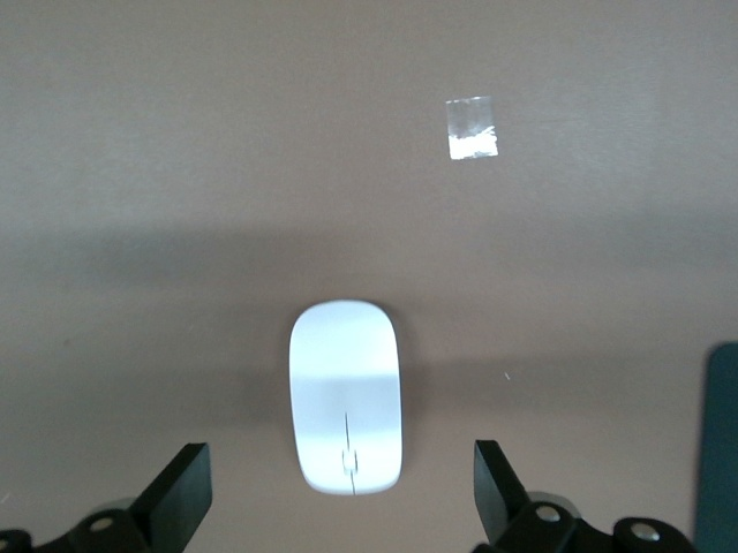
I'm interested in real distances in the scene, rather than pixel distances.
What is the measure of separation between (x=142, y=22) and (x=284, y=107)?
80 millimetres

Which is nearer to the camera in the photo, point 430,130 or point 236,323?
point 430,130

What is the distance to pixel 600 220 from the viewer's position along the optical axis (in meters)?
0.236

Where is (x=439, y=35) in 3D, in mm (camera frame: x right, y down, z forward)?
(33, -121, 219)

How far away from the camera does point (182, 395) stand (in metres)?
0.261

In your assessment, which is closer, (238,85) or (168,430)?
(238,85)

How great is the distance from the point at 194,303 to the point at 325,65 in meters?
0.145

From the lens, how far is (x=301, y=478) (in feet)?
0.888

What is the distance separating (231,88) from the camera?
0.739 ft

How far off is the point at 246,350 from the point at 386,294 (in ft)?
0.284

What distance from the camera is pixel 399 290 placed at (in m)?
0.246

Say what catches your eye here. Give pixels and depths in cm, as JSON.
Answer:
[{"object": "mouse", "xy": [344, 398], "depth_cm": 25.0}]

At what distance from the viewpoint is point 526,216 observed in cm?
23.7

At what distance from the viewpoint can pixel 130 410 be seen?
263mm

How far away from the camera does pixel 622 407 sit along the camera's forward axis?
0.846 feet

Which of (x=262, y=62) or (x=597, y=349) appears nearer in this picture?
(x=262, y=62)

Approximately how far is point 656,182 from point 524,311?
0.095 meters

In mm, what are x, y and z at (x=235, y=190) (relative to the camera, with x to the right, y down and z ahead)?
(-72, -48, 236)
